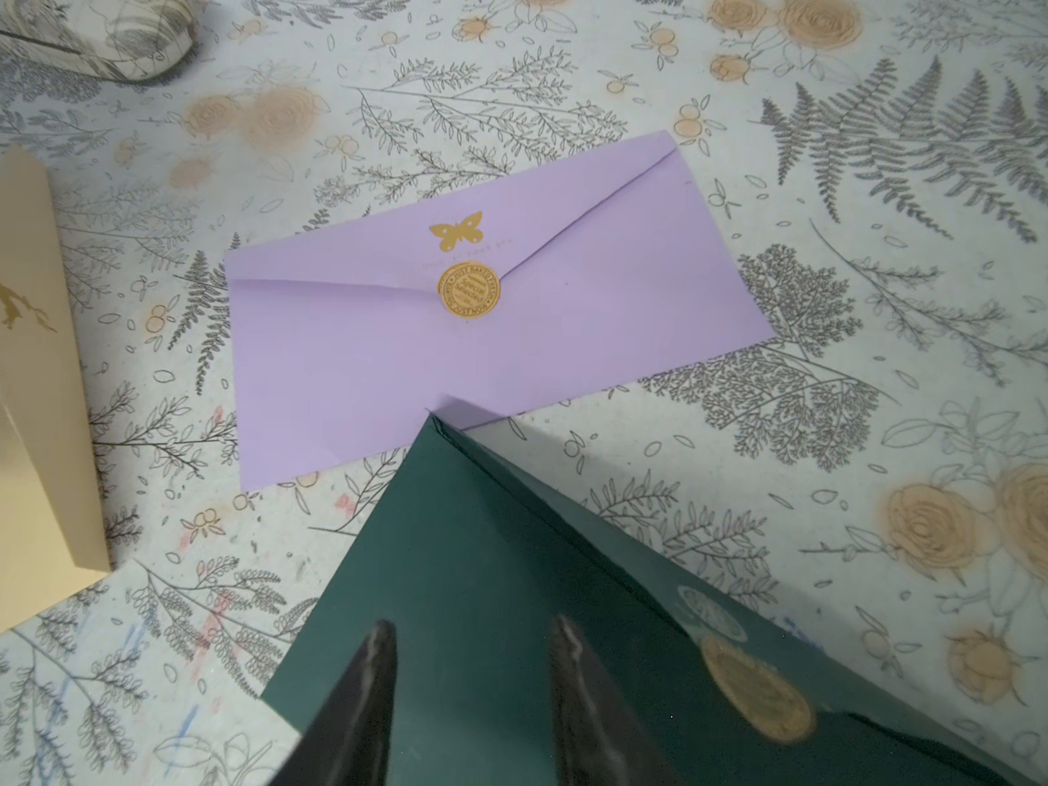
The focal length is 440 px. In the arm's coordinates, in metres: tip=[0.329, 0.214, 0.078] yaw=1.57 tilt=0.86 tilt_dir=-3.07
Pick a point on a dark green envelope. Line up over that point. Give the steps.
Dark green envelope: pixel (496, 578)
Going straight down, the gripper lands at: (489, 625)
Gap right in the image ≈ 0.002 m
Gap up in the image ≈ 0.014 m
Image right, in the arm's axes = (cos(yaw), sin(yaw)) = (cos(1.57), sin(1.57)) = (0.001, 1.000)
Image up, in the arm's axes = (-sin(yaw), cos(yaw)) = (-1.000, 0.001)
Move = gap right * image right + gap up * image up = 0.002 * (0.001, 1.000) + 0.014 * (-1.000, 0.001) = (-0.014, 0.002) m
New position = tip + move = (0.329, 0.214) + (-0.014, 0.002) = (0.315, 0.216) m
Length of the move = sqrt((-0.014)^2 + 0.002^2) = 0.014 m
Lined up before moving (within 0.02 m)? 0.014 < 0.02, so yes
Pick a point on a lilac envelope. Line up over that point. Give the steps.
Lilac envelope: pixel (461, 353)
Going straight down, the gripper lands at: (489, 625)
Gap right in the image ≈ -0.011 m
Gap up in the image ≈ 0.097 m
Image right, in the arm's axes = (cos(yaw), sin(yaw)) = (cos(1.57), sin(1.57)) = (0.001, 1.000)
Image up, in the arm's axes = (-sin(yaw), cos(yaw)) = (-1.000, 0.001)
Move = gap right * image right + gap up * image up = -0.011 * (0.001, 1.000) + 0.097 * (-1.000, 0.001) = (-0.097, -0.011) m
New position = tip + move = (0.329, 0.214) + (-0.097, -0.011) = (0.232, 0.203) m
Length of the move = sqrt((-0.097)^2 + (-0.011)^2) = 0.098 m
Lined up before moving (within 0.02 m)? 0.098 >= 0.02, so no
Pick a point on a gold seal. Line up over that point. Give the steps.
Gold seal: pixel (756, 695)
Going straight down, the gripper lands at: (489, 625)
Gap right in the image ≈ 0.062 m
Gap up in the image ≈ -0.009 m
Image right, in the arm's axes = (cos(yaw), sin(yaw)) = (cos(1.57), sin(1.57)) = (0.001, 1.000)
Image up, in the arm's axes = (-sin(yaw), cos(yaw)) = (-1.000, 0.001)
Move = gap right * image right + gap up * image up = 0.062 * (0.001, 1.000) + (-0.009) * (-1.000, 0.001) = (0.009, 0.062) m
New position = tip + move = (0.329, 0.214) + (0.009, 0.062) = (0.338, 0.276) m
Length of the move = sqrt(0.009^2 + 0.062^2) = 0.063 m
Lined up before moving (within 0.02 m)? 0.063 >= 0.02, so no
